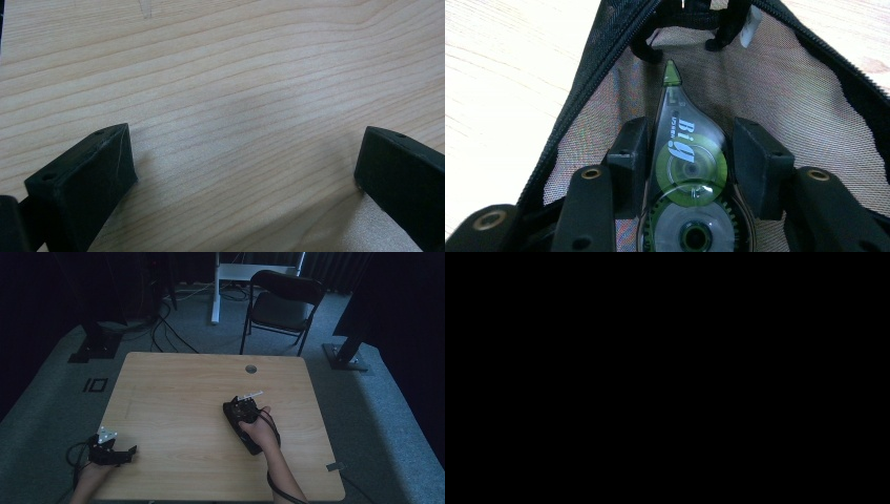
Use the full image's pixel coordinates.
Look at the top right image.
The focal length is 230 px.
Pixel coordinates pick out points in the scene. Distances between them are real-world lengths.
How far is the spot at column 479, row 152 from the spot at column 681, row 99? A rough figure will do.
143 mm
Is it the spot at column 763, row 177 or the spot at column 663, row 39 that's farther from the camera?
the spot at column 663, row 39
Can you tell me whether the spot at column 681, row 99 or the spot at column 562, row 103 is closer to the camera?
the spot at column 681, row 99
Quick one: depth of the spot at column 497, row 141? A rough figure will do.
148 mm
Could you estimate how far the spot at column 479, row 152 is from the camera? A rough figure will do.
147 mm
